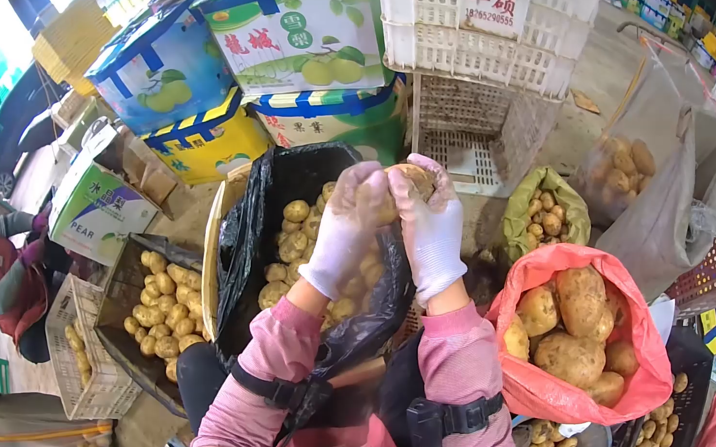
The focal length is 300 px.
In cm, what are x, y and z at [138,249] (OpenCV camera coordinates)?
(-82.5, 6.7, 89.5)

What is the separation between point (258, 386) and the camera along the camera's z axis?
0.280 m

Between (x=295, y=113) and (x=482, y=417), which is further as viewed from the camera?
(x=295, y=113)

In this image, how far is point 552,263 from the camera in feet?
1.065

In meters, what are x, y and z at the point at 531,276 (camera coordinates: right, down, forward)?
(0.255, 0.070, 0.380)

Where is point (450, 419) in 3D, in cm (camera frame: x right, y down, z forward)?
(9.9, 20.3, 25.2)

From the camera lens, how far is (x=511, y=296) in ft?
1.031

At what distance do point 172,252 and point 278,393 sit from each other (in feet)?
2.234

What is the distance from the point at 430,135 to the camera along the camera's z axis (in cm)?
106.0

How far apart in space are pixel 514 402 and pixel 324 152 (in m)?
0.592

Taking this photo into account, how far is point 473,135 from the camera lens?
1.043m

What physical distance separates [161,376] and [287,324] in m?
0.707

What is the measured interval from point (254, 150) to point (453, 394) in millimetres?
991

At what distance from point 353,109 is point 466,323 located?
0.666 metres

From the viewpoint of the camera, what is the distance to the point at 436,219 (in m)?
0.288

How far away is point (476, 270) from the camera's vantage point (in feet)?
2.575

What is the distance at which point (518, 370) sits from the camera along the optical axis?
0.979ft

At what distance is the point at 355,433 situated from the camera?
21.08 inches

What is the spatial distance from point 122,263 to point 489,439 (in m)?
1.161
